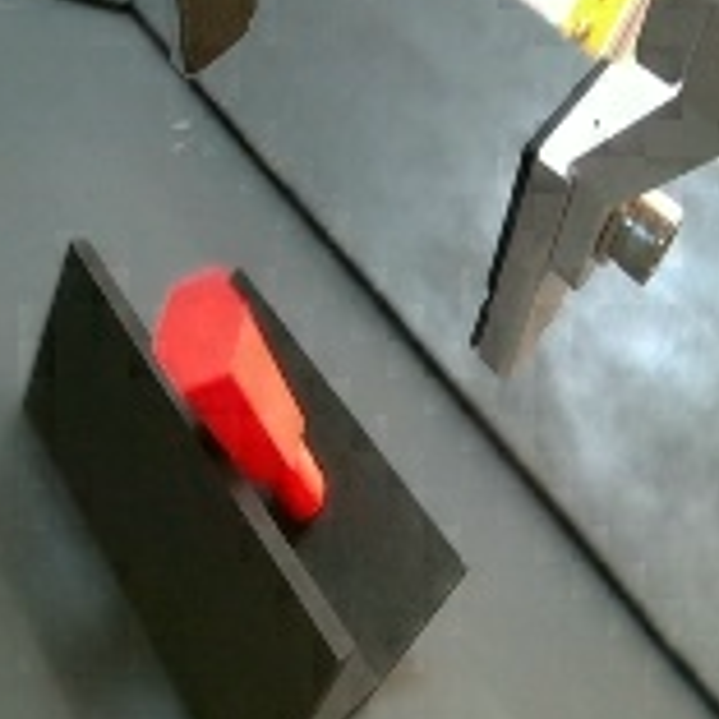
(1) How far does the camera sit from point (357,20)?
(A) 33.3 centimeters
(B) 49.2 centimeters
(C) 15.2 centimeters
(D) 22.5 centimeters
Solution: B
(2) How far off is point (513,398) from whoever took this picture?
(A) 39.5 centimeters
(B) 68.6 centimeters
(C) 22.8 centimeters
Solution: A
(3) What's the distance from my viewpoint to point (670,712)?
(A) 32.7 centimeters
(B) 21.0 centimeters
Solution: A
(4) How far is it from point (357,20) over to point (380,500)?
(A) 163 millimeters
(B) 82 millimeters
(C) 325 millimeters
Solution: C
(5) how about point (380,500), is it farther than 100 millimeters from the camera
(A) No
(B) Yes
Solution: B
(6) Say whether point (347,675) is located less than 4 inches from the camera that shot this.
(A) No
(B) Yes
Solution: A
